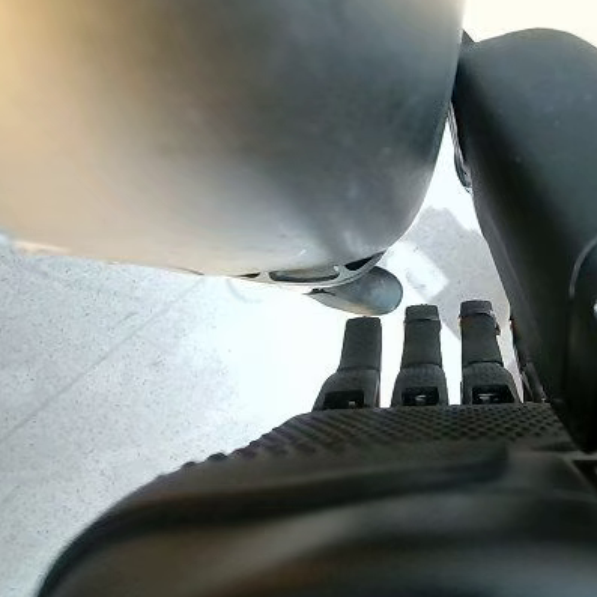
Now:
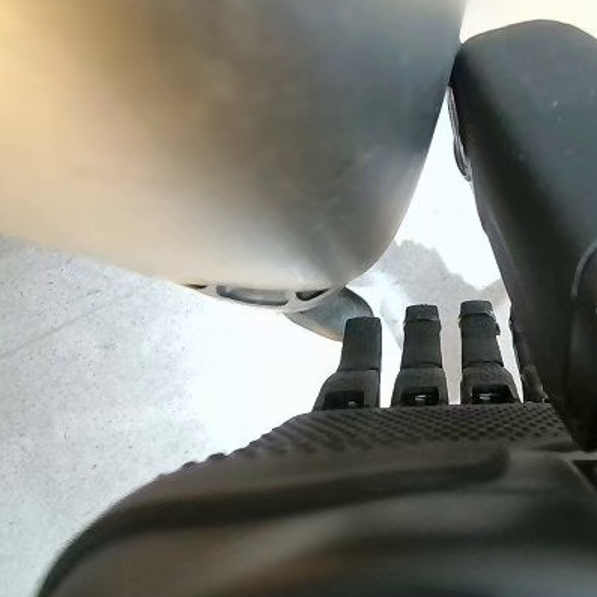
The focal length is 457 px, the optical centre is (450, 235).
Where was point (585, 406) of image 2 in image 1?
on the gripper
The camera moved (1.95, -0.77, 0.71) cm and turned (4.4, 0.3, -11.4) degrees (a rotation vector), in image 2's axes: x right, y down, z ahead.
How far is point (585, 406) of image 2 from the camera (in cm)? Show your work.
In image 1: it moves with the camera, so can't triangulate
Depth ≈ 5.2 cm
